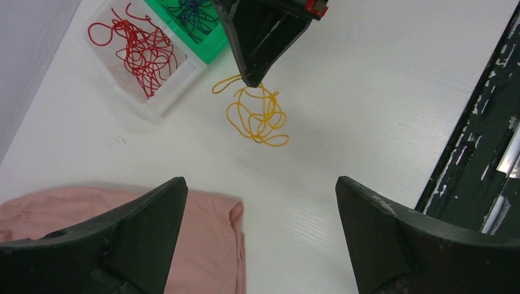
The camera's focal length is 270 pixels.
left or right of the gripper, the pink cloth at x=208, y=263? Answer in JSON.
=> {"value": "left"}
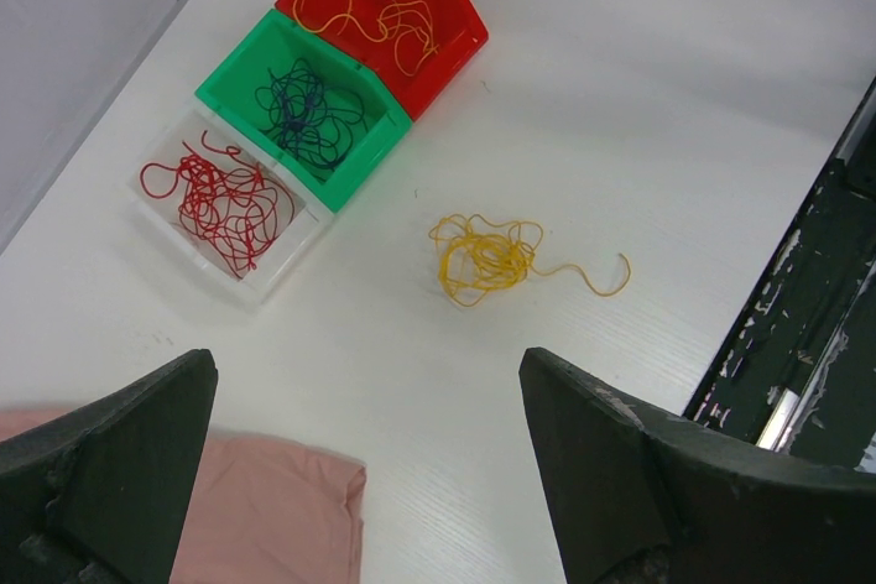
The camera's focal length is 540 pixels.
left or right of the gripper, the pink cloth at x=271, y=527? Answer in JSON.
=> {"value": "left"}
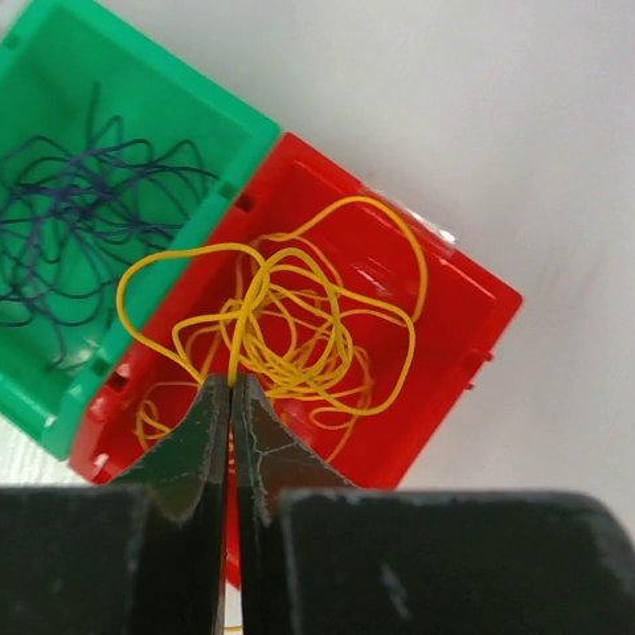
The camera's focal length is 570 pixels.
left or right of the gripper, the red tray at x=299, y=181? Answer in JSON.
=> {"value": "right"}
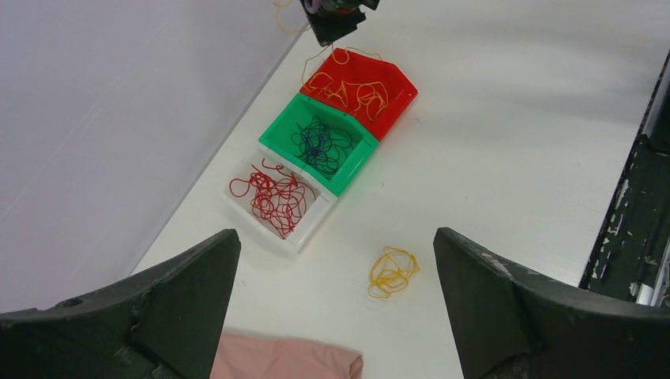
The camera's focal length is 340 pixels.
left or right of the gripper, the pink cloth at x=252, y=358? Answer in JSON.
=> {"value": "left"}
